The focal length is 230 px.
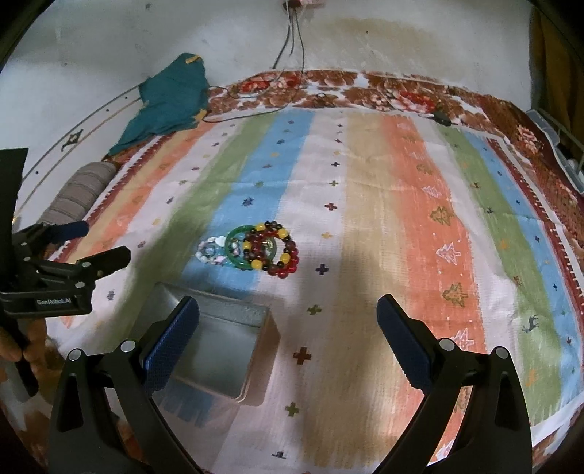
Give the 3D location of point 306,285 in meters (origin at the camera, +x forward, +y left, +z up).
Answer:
(0.272, -0.018, -0.058)

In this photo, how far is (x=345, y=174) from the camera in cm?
39.6

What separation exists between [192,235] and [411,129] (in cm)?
60.0

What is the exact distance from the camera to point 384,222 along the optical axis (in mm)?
315

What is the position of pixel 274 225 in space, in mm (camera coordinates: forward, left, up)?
(315, 24, 18)

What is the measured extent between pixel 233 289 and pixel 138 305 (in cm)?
15.5

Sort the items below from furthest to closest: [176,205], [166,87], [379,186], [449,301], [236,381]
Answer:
[166,87] > [176,205] > [379,186] > [449,301] > [236,381]

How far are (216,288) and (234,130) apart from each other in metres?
0.51

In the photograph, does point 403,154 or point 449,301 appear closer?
point 449,301

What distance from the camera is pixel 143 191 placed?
472 mm

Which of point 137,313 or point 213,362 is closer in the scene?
point 213,362

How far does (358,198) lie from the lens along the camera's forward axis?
0.35 m

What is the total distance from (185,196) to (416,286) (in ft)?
1.44

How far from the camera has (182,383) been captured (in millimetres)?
193

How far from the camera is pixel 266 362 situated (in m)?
0.18

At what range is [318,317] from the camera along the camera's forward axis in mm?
240

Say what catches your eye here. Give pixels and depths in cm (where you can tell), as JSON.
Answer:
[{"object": "rolled cloth", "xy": [79, 190]}, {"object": "striped cloth", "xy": [402, 182], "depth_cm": 36.7}, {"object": "teal garment", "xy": [168, 98], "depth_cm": 72.6}]

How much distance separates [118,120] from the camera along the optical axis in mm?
776
